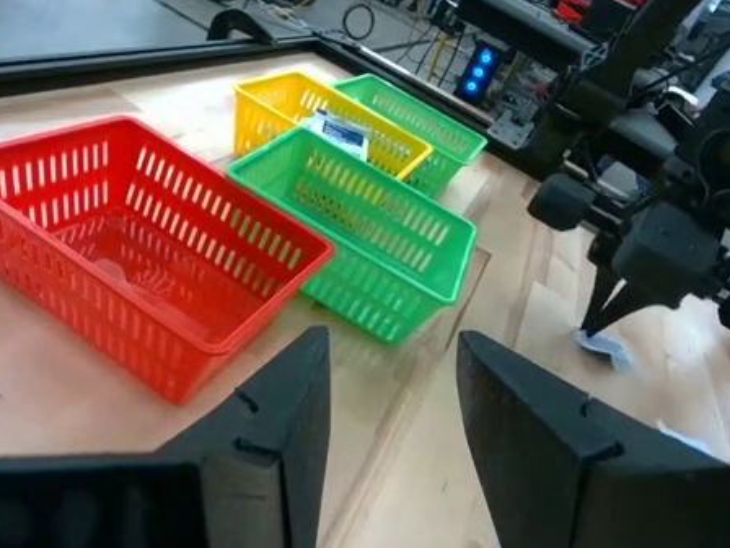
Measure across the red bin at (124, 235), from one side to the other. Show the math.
Physical span ≈ 11.9 cm
Edges: (57, 316), (179, 149)
Span in pixels = √((179 − 57)² + (316 − 149)²) = 207 px
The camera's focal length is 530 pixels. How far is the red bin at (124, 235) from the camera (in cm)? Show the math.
Depth = focal length × physical span ÷ span in pixels = 530 × 11.9 ÷ 207 = 30.5 cm
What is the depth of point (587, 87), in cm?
65.2
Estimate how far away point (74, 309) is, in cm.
25.3
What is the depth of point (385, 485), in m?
0.267
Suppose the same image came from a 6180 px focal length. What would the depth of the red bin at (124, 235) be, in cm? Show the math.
Depth = focal length × physical span ÷ span in pixels = 6180 × 11.9 ÷ 207 = 355.3 cm
